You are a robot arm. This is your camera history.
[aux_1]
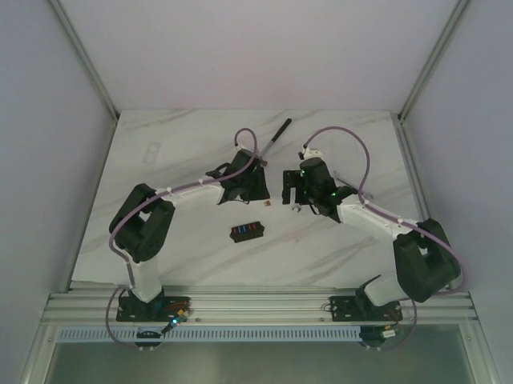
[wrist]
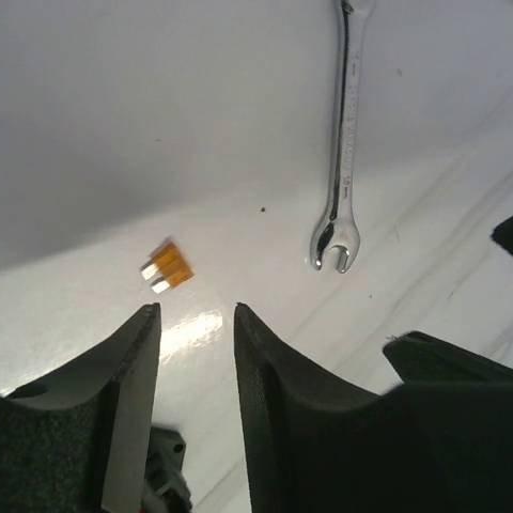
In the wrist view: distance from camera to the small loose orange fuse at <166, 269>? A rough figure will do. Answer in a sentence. It's 0.19 m away.
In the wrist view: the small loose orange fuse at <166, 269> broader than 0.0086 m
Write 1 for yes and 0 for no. 1
